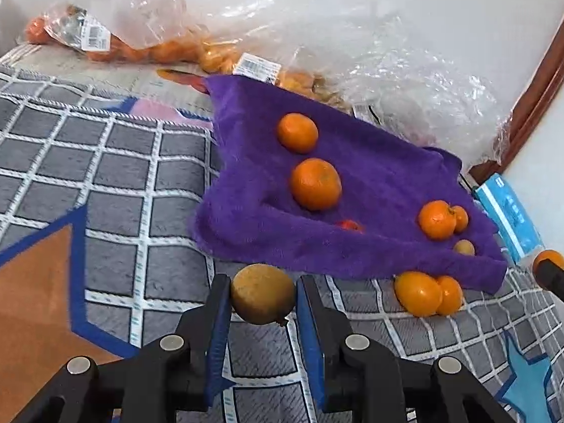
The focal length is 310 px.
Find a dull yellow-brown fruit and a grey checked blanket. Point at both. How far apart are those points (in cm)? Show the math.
Dull yellow-brown fruit: at (263, 294), depth ≈ 10.6 cm
Grey checked blanket: at (31, 168), depth ≈ 16.3 cm
Difference across the image ≈ 16.3 cm
Depth difference = 16.3 - 10.6 = 5.7 cm
Total distance = √(difference across the image² + depth difference²) = √(16.3² + 5.7²) = 17.3 cm
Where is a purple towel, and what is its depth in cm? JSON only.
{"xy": [369, 168], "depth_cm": 35.0}
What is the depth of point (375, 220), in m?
0.28
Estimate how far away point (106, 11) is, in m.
0.23
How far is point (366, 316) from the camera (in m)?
0.19
